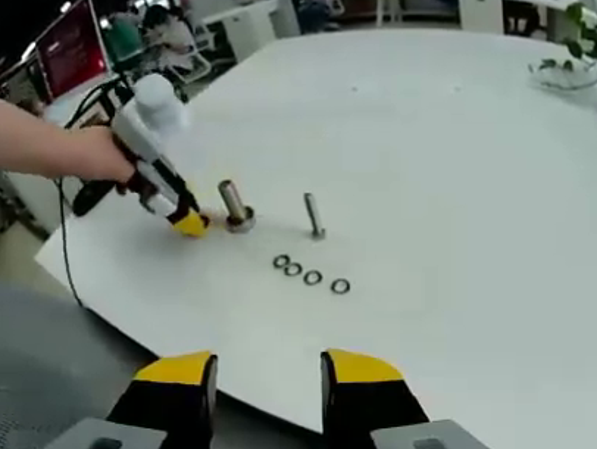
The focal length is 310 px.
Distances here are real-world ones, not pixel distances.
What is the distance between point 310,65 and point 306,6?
3652 millimetres

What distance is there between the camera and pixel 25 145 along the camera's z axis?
192 mm

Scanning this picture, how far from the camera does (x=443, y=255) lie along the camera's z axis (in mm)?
290

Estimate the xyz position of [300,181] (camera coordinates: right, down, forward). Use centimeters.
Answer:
(0.4, -5.8, 42.2)

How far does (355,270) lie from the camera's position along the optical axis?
0.30 meters

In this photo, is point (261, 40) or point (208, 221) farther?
point (261, 40)

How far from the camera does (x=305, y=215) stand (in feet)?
1.22

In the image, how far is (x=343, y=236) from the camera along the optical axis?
0.34 metres

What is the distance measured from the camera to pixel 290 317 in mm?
283

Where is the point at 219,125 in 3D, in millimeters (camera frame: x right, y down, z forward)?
(-163, -209, 621)

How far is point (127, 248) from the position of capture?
0.41 m

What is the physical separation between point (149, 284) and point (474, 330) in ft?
1.17

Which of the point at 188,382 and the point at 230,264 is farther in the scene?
the point at 230,264

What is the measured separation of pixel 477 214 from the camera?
313 millimetres

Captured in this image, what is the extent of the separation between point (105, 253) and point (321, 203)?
33.2 cm

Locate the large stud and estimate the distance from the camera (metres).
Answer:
[234, 203], 0.355 metres

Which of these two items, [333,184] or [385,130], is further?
[385,130]

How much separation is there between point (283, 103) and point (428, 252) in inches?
18.00
